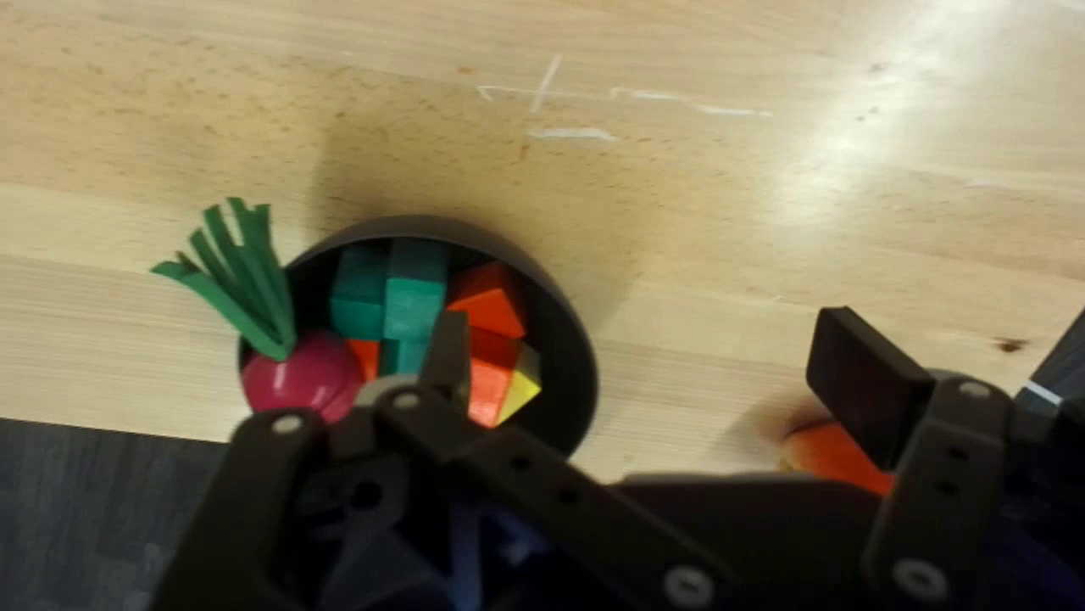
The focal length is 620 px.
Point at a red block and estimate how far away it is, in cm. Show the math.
Pixel: (484, 294)
Edges: (449, 304), (521, 298)
Apparent span = sqrt((521 - 449)^2 + (304 - 298)^2) = 72 px
True span: about 3.7 cm
Depth = focal length * true span / apparent span = 620 * 3.7 / 72 = 31.9 cm
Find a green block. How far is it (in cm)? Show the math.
Pixel: (416, 283)
Edges: (384, 287), (445, 293)
Apparent span = sqrt((445 - 384)^2 + (293 - 287)^2) = 61 px
True span: about 2.8 cm
Depth = focal length * true span / apparent span = 620 * 2.8 / 61 = 28.5 cm
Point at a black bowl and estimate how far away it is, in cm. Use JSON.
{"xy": [555, 417], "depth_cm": 31.9}
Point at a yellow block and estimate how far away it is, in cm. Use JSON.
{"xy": [525, 384], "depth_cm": 31.7}
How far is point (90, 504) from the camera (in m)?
1.541
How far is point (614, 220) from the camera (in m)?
0.325
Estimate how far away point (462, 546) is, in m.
0.099
